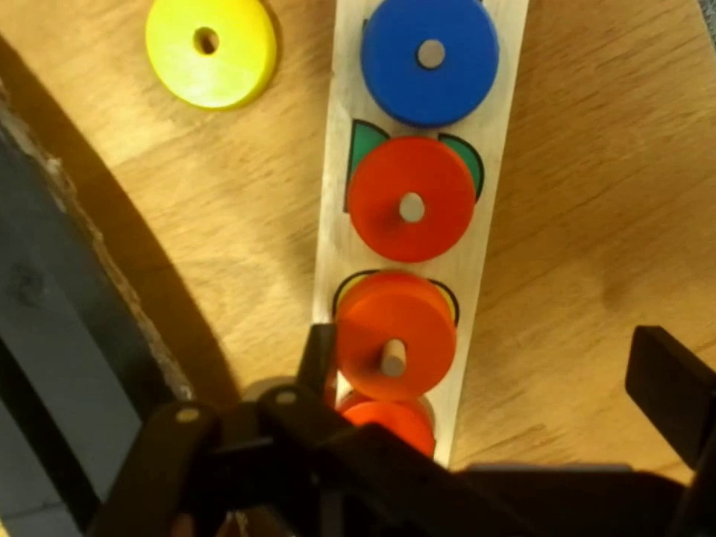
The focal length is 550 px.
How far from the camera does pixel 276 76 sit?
173 mm

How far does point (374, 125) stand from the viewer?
0.163m

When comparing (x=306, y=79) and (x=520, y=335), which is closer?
(x=306, y=79)

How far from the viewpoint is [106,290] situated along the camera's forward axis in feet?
0.535

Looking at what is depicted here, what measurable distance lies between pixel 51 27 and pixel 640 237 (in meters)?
0.200

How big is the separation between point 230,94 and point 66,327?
3.18 inches

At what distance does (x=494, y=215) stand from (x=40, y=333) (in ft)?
0.462

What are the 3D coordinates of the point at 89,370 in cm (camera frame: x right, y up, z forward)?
(-7.5, -2.8, 15.6)

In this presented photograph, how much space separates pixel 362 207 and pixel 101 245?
0.267ft

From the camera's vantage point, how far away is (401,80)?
15.0cm

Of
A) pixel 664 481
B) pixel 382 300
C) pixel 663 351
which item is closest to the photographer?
pixel 664 481

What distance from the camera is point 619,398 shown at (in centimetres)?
20.0

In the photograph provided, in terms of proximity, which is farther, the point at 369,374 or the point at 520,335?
the point at 520,335

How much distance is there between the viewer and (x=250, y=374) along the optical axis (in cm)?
20.3

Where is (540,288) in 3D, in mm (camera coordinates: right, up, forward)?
(64, -7, 189)

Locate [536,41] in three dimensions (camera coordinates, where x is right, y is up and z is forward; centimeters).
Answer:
(5.5, 7.0, 16.7)

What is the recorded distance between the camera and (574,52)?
168 mm

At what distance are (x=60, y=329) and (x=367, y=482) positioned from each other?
0.361 ft

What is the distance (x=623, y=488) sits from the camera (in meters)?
0.089

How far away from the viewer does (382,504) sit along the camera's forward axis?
8.1 centimetres

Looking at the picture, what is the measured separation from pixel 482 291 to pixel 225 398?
0.337 feet

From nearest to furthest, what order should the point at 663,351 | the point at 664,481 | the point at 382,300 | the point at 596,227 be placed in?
the point at 664,481 < the point at 663,351 < the point at 382,300 < the point at 596,227

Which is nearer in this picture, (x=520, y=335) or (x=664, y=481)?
(x=664, y=481)
